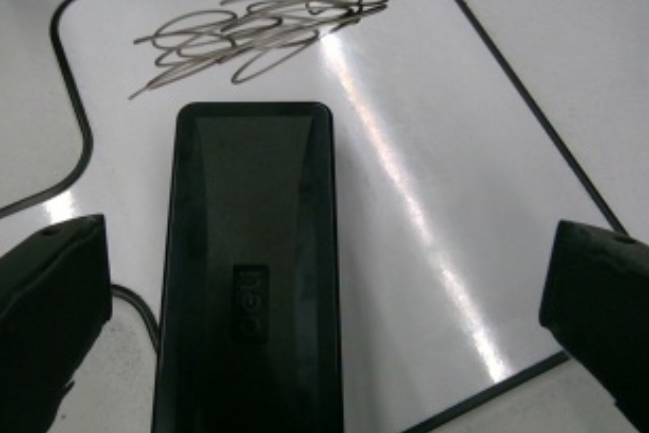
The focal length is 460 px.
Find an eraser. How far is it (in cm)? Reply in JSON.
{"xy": [253, 251], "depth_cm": 13.0}
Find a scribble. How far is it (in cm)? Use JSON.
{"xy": [274, 22], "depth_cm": 19.0}
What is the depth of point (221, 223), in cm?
13.3
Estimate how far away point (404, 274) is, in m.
0.16
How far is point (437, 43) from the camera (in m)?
0.19
